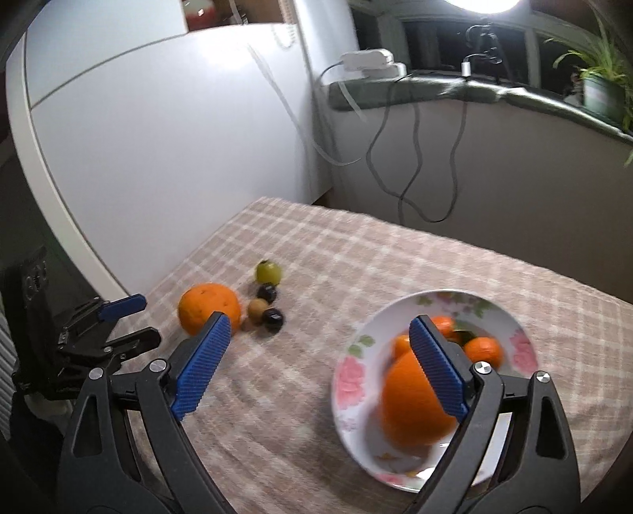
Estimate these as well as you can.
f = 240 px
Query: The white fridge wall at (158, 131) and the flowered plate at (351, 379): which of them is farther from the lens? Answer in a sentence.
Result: In terms of distance to the camera, between the white fridge wall at (158, 131) and the flowered plate at (351, 379) the larger belongs to the white fridge wall.
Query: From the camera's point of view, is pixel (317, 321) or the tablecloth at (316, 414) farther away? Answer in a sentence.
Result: Of the tablecloth at (316, 414) and pixel (317, 321), the more remote from the camera is pixel (317, 321).
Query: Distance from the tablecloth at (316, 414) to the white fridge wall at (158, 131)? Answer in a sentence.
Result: The real-world distance between the white fridge wall at (158, 131) and the tablecloth at (316, 414) is approximately 45.4 centimeters.
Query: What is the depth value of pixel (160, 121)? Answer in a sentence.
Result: Pixel (160, 121) lies at roughly 30.5 centimeters from the camera.
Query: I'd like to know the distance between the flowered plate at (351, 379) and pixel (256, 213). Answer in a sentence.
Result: The estimated distance from pixel (256, 213) to the flowered plate at (351, 379) is 36.4 centimeters.
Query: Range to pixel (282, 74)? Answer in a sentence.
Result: The distance between the lens and pixel (282, 74) is 47.0 centimeters.
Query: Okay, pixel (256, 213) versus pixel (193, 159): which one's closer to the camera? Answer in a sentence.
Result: Measured from the camera, the closer of pixel (256, 213) and pixel (193, 159) is pixel (193, 159).
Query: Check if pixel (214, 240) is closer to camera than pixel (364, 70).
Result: Yes.
